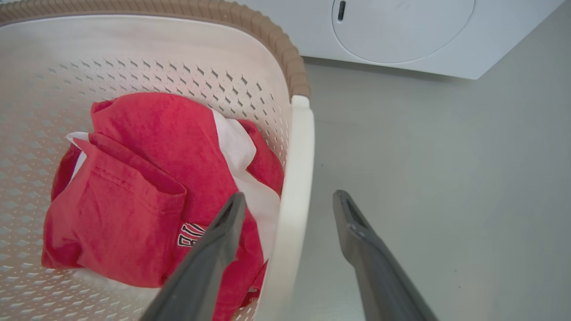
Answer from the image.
State how much farther from the camera the surface at column 395, row 206 is than the surface at column 52, row 78. Report lengths in cm. No need to be exact. Answer in JSON.
=> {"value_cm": 8}
State how much farther from the camera the surface at column 458, row 141 is than the surface at column 221, row 76. Report lengths in cm. No need to be exact. Answer in JSON.
=> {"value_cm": 10}
State how much farther from the camera the surface at column 416, row 275 is than the surface at column 198, row 141. Report lengths in cm. No need to be exact. Answer in JSON.
=> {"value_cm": 7}
how far away is the surface at column 395, row 206 from the surface at column 142, row 67
Report lengths in cm. No need to be exact. Answer in JSON.
=> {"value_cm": 29}
If I'm looking through this camera, how far away is the surface at column 142, row 67 (cm)? No need to be exact. Answer in JSON.
=> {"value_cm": 18}
How far is the surface at column 52, row 78 located from the surface at column 221, row 76 (cm)? No need to be exact. Answer in JSON.
=> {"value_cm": 16}
Can you measure the surface at column 198, row 141 to the surface at column 416, row 275 (cm)? No need to be exact. Answer in JSON.
=> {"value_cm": 26}
